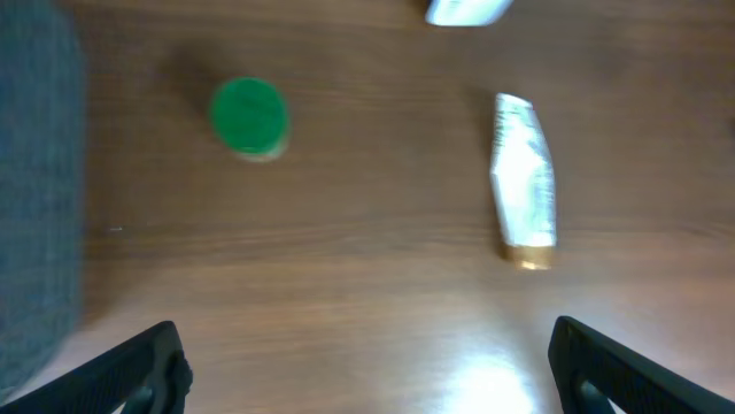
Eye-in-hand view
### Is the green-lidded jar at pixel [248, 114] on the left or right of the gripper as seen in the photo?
left

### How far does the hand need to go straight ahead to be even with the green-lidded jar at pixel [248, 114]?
Roughly 268 mm.

